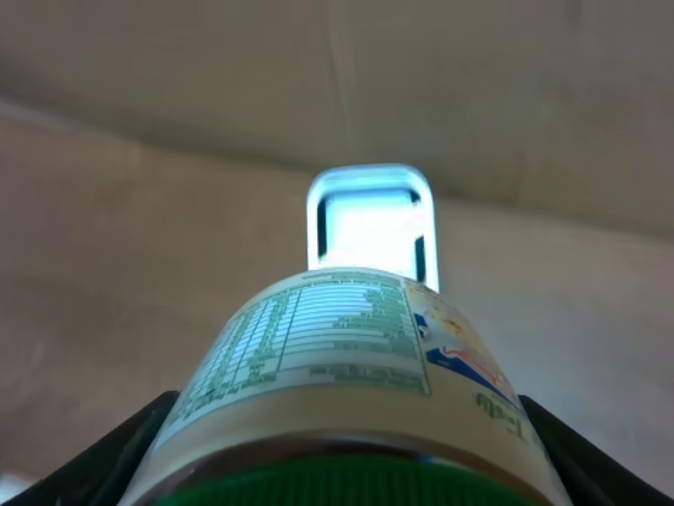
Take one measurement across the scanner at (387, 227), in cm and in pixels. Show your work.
Physical size ≈ 8.8 cm
Opposite edges: (306, 227), (434, 227)
Size in pixels = 434 - 306 = 128 px
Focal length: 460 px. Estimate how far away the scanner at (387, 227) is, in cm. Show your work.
Distance from the camera = focal length · physical size / size in pixels = 460 · 8.8 / 128 = 31.6 cm
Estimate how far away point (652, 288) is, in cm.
34.8
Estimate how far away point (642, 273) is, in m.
0.355
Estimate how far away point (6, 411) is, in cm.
36.6
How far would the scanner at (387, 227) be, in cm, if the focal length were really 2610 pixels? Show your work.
Distance from the camera = focal length · physical size / size in pixels = 2610 · 8.8 / 128 = 179.4 cm
